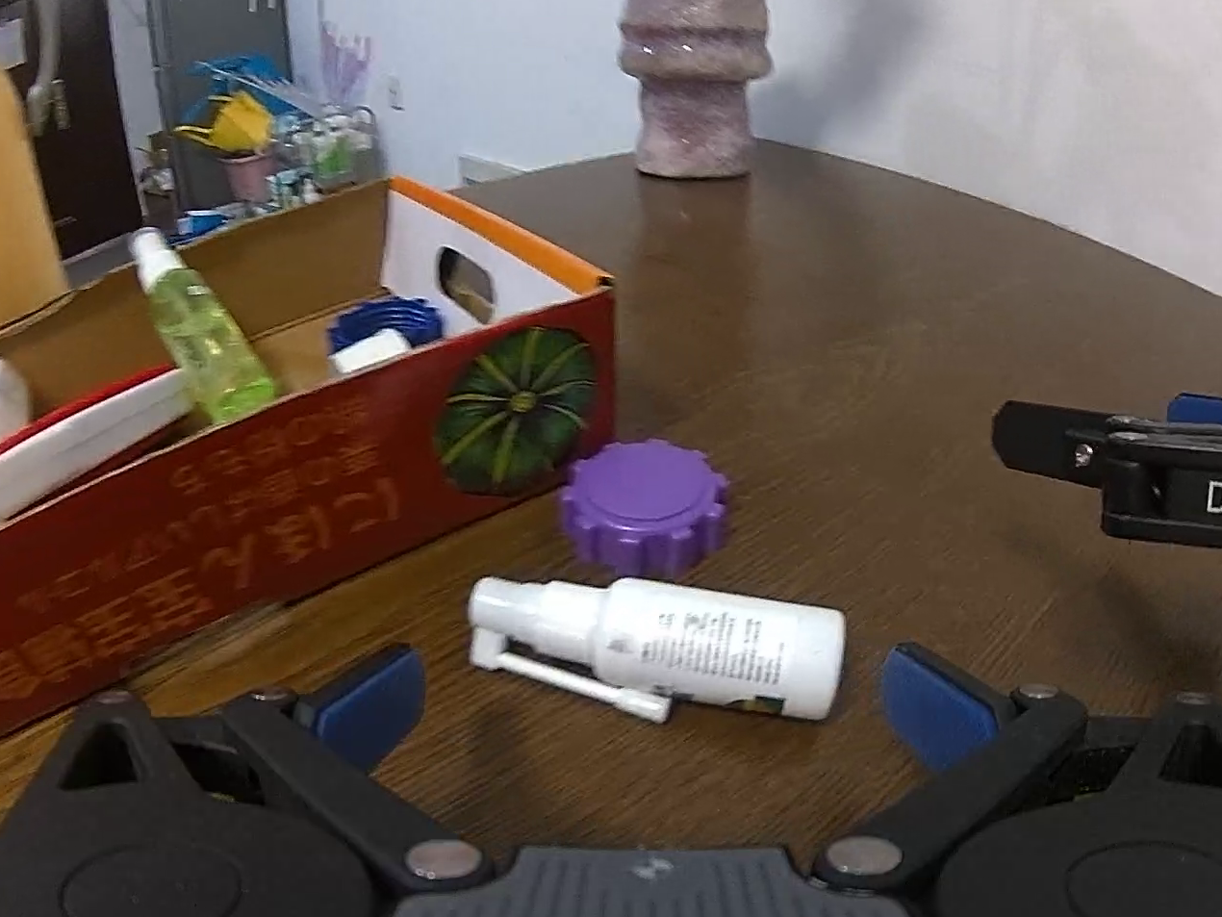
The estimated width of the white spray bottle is 3.5 centimetres.
